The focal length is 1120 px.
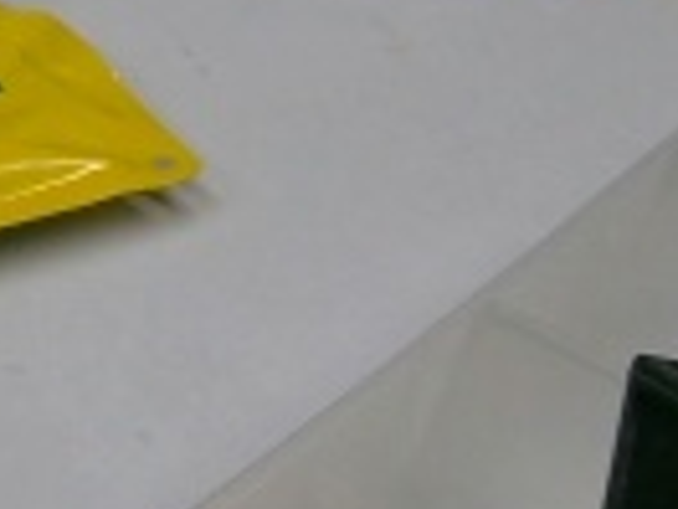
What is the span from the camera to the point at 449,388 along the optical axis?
0.209 meters

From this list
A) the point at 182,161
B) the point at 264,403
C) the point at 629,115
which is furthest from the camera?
the point at 629,115

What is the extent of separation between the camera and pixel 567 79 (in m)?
0.410

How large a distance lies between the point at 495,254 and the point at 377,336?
52mm

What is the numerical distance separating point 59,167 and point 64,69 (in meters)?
0.055

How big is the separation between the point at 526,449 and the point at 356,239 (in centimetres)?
12.2

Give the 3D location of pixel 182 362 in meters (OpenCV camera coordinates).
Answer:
(-0.038, 0.026, 0.269)

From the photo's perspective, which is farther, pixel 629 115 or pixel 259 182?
pixel 629 115

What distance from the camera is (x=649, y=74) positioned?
0.422 m

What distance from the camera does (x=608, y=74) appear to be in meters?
0.416

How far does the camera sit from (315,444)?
7.06 inches

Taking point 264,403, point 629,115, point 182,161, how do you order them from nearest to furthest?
point 264,403, point 182,161, point 629,115

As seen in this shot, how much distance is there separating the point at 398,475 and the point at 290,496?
37 mm

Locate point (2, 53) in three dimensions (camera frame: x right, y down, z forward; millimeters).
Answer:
(-104, -63, 342)

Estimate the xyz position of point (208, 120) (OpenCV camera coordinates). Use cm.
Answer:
(-4.2, -4.2, 35.7)

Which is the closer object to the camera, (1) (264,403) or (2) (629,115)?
(1) (264,403)

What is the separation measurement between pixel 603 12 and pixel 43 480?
11.93 inches

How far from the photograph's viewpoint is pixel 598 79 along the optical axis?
0.413 m

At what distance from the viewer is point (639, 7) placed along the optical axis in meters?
0.463

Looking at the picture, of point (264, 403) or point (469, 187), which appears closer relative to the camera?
point (264, 403)

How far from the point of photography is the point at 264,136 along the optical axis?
355mm

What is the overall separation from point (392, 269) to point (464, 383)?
0.107 meters

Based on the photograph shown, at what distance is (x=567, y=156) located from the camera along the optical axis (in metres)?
0.370
